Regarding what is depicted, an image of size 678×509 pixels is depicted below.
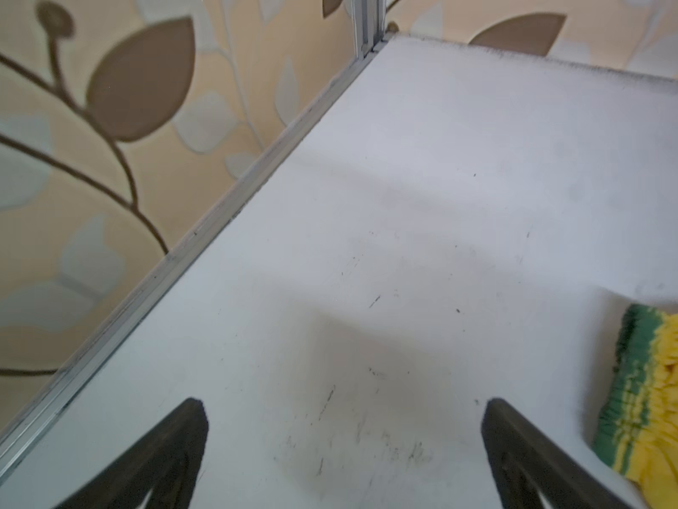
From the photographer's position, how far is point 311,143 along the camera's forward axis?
31.7 cm

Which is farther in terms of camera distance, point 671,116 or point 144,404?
point 671,116

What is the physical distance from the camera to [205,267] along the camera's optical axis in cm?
24.8

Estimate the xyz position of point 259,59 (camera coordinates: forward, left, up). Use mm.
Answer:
(273, 76, 174)

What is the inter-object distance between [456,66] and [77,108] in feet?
1.24

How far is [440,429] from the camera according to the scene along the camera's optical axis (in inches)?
6.40

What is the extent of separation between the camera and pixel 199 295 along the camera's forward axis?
0.23 metres

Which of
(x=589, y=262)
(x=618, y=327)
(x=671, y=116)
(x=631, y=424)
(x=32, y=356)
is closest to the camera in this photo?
(x=631, y=424)

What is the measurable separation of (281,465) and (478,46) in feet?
1.54

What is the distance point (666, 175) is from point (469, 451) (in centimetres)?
26.9

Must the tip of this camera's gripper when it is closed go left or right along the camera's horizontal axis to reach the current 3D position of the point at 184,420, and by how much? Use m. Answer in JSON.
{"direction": "left", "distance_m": 0.047}

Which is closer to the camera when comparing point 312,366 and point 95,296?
point 312,366

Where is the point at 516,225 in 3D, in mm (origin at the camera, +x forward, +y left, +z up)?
(223, -143, 21)

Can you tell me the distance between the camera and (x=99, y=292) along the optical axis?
24.2 centimetres

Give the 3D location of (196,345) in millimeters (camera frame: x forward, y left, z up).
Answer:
(210, 104, -62)

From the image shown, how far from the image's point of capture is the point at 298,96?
33.1cm

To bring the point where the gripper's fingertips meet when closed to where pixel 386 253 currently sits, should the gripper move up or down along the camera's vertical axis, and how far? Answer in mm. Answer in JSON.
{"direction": "up", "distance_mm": 52}

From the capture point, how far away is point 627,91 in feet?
0.94

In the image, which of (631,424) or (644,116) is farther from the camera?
(644,116)

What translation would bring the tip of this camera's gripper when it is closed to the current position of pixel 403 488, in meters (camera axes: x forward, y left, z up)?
(0.058, -0.033, -0.067)

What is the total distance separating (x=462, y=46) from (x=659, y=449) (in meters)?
0.42

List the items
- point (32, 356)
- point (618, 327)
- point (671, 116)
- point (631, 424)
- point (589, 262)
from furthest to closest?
1. point (671, 116)
2. point (32, 356)
3. point (589, 262)
4. point (618, 327)
5. point (631, 424)

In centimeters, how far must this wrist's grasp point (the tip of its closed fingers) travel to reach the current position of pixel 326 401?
9.1

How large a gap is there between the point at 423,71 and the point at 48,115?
36.2 centimetres

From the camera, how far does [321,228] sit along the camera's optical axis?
0.25 m

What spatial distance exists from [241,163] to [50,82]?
0.15 meters

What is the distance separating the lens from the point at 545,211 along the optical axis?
0.23m
